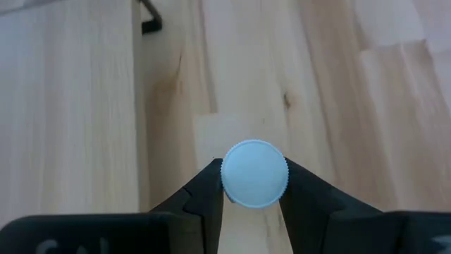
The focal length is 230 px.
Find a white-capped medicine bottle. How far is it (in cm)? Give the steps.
Position in the image: (254, 173)
Opposite edges: (220, 173), (288, 173)
Apparent span = 288 - 220 = 68 px
Real span: about 2.6 cm
Depth = focal length * real span / apparent span = 230 * 2.6 / 68 = 8.8 cm
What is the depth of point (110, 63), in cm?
14.7
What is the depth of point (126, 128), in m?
0.137
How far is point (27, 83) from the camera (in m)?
0.155
